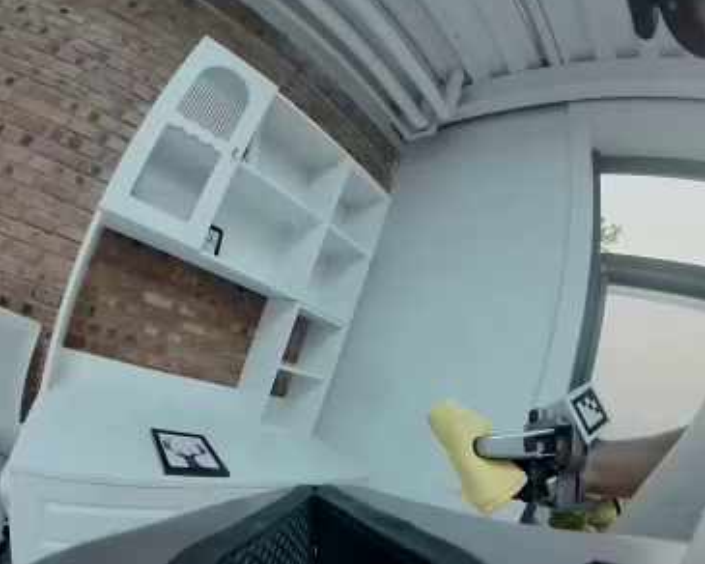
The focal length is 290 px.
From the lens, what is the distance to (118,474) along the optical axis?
1.117ft

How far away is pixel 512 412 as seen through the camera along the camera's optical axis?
967 millimetres

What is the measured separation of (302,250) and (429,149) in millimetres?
1186

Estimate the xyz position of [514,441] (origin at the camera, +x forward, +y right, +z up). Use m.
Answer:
(0.299, 0.202, -0.181)

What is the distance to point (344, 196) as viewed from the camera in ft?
4.752

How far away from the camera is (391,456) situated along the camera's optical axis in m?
1.117

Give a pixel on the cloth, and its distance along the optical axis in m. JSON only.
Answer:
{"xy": [466, 454], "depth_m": 0.307}

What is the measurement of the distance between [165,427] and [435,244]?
139.5 centimetres

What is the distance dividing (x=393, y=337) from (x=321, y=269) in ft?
1.547

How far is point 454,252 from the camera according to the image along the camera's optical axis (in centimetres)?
141.2

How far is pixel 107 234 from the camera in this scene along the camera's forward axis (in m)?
0.814

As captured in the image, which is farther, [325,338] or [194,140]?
[325,338]

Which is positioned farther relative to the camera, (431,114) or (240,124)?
(431,114)

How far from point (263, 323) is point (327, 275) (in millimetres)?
403

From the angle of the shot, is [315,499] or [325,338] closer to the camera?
[315,499]

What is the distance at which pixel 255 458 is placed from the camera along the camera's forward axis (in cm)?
66.0

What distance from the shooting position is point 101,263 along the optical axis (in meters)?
0.800

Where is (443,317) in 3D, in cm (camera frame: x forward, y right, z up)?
(129.8, 40.9, -15.2)
